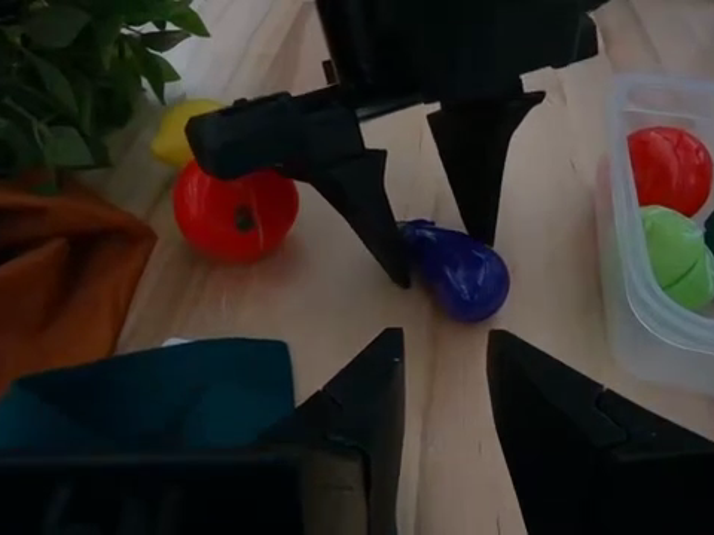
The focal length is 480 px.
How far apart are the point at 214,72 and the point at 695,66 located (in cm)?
40.0

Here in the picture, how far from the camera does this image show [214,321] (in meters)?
0.235

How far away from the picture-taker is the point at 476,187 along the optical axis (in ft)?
0.741

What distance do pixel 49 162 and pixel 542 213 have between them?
0.268m

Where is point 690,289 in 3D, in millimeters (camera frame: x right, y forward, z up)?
(147, 198, -9)

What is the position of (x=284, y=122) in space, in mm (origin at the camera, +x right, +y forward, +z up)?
(-24, 169, 50)

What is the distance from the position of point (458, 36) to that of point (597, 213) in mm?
166

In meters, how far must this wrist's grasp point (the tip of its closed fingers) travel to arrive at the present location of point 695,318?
0.105

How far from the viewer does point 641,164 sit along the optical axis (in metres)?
0.231

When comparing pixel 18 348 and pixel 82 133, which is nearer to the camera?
pixel 18 348

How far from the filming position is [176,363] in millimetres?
209

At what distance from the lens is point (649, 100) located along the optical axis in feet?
0.805

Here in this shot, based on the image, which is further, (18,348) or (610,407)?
(18,348)

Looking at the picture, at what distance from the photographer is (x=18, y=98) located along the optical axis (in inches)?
10.17

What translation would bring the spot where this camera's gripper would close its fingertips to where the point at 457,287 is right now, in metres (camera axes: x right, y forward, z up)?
(0.025, 0.106, 0.011)

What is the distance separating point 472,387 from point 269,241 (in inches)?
4.70

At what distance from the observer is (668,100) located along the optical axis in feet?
0.799

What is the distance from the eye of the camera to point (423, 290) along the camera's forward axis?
9.58 inches

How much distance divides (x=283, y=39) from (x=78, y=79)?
0.200 m

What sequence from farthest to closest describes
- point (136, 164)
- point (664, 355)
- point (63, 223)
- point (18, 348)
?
point (136, 164) → point (63, 223) → point (18, 348) → point (664, 355)

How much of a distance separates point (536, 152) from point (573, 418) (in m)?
0.286

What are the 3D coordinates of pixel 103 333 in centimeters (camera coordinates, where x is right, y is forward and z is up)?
(-11.3, 22.7, -3.0)

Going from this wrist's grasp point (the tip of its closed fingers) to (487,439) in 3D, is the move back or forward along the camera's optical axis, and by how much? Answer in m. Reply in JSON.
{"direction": "forward", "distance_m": 0.087}

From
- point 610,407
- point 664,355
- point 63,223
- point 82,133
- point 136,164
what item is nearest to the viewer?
point 610,407

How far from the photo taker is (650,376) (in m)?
0.206

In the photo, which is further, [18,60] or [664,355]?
[18,60]

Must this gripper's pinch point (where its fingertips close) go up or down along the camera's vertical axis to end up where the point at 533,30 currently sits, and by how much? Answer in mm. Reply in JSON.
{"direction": "up", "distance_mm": 99}
